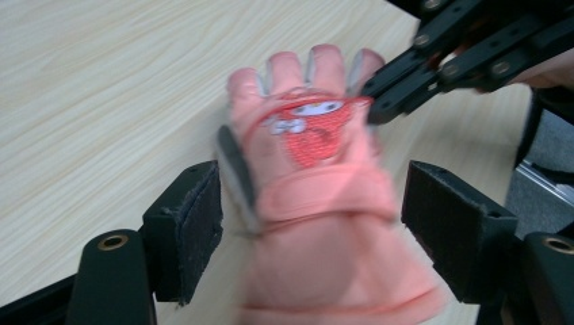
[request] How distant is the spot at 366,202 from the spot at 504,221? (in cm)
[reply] 5.3cm.
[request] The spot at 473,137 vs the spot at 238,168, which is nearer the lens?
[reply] The spot at 238,168.
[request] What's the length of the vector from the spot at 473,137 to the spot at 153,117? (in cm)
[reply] 34.0cm.
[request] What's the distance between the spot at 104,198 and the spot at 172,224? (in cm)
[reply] 18.8cm.
